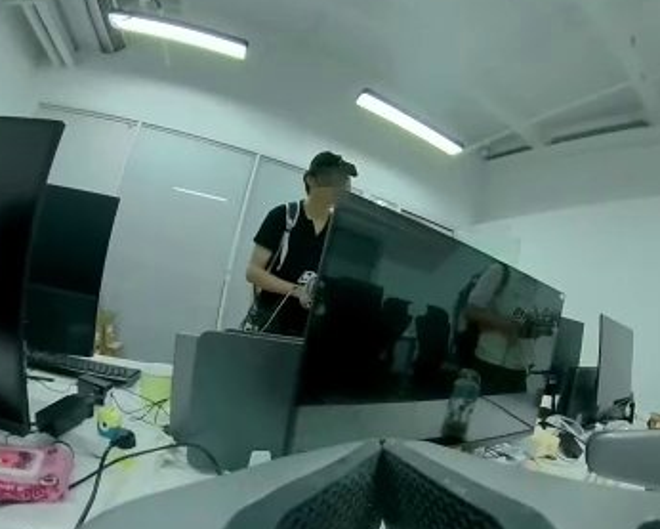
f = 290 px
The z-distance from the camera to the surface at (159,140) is 2.62 m.
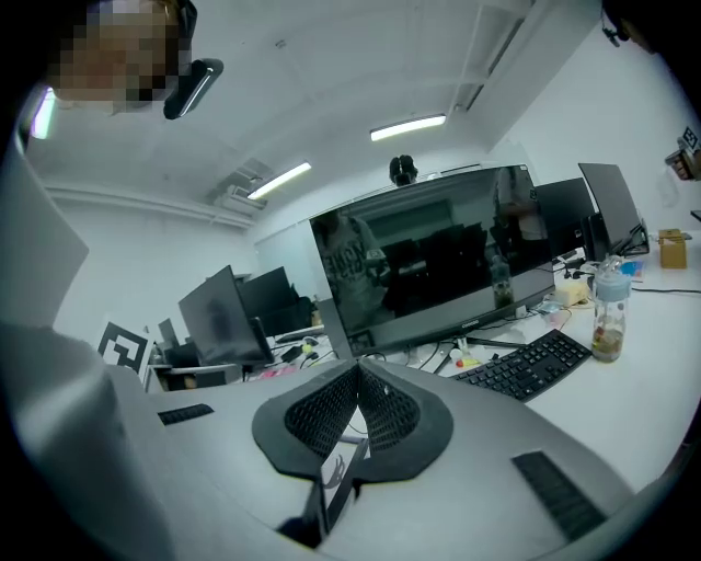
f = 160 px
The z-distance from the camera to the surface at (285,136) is 2.16 m.
